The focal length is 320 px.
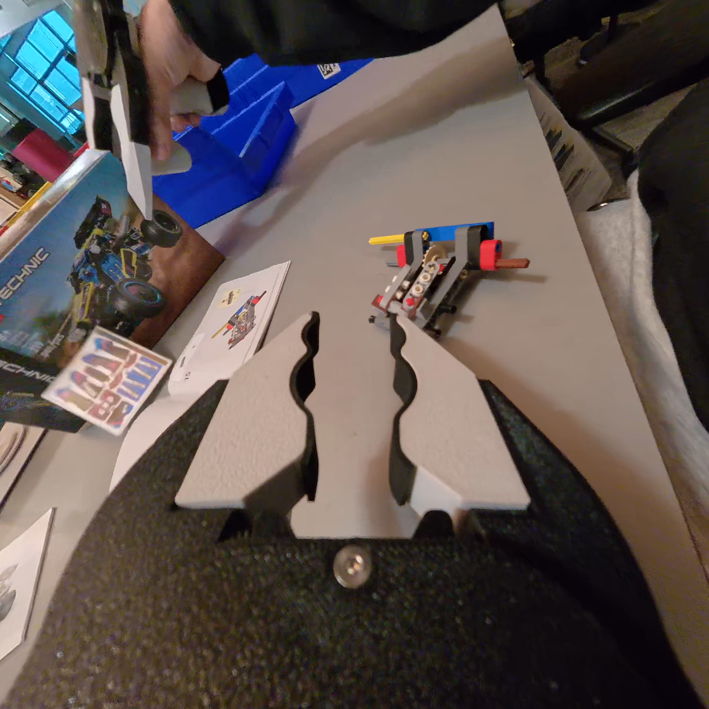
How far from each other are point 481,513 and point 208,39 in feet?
1.24

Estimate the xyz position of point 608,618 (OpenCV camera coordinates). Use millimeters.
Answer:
(38, 40, 48)

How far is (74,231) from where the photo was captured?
0.926 ft

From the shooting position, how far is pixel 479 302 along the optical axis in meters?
0.18

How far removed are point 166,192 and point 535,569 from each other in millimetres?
555

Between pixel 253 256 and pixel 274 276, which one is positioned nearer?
pixel 274 276

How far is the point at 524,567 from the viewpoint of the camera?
0.165ft

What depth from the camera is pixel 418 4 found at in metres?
0.21

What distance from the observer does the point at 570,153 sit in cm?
55.7

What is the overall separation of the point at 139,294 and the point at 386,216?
0.27m

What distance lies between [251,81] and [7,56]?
7.29 meters

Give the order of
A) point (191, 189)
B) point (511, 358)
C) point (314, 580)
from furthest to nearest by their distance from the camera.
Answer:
point (191, 189), point (511, 358), point (314, 580)

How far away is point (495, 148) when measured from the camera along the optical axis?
0.772 feet

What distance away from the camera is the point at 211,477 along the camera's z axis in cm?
6.8

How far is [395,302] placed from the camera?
0.598 ft

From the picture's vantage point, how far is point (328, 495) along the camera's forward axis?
0.17 metres

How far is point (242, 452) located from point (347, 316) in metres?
0.16

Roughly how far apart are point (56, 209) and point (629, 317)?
445mm

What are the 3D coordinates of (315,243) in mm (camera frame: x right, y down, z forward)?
(-37, -105, 298)

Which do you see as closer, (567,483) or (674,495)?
(567,483)

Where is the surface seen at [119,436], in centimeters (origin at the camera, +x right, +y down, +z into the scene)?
(-22.6, 7.8, 30.5)

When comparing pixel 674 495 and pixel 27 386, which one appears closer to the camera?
pixel 674 495

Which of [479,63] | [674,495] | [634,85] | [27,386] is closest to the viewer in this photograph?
[674,495]
